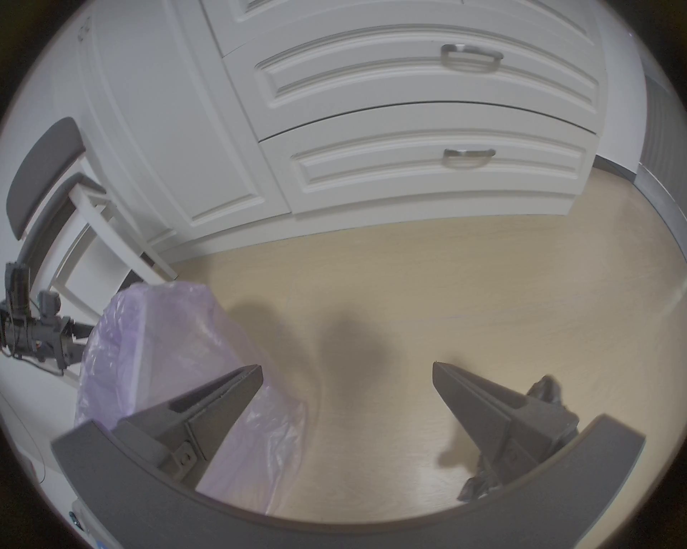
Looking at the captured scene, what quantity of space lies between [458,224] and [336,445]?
1.625 feet

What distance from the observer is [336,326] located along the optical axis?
31.8 cm

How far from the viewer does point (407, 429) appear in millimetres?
193

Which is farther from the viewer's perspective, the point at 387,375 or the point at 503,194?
the point at 503,194

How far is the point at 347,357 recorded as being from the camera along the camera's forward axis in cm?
28.0

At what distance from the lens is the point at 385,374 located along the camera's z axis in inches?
9.79

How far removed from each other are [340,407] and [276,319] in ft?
0.67

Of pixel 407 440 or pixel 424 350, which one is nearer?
pixel 407 440

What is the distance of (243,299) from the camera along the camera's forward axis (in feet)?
1.35

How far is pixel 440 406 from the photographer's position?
0.20 m

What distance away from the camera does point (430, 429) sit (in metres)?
0.18

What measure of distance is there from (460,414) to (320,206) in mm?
428

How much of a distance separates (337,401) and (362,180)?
39.9 centimetres

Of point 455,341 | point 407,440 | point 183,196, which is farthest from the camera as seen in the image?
point 183,196

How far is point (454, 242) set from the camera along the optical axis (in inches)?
14.43

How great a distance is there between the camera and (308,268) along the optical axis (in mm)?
424

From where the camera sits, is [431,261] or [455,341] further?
[431,261]

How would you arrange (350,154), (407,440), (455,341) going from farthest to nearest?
(350,154)
(455,341)
(407,440)

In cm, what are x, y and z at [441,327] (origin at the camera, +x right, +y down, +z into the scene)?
(15.6, 8.3, 26.9)

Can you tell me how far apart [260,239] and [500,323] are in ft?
2.00

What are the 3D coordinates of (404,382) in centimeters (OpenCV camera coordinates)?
(8.6, 15.3, 23.5)

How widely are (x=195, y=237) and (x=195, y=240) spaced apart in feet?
0.14

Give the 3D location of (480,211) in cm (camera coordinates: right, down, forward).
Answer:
(33.7, -15.8, 38.2)
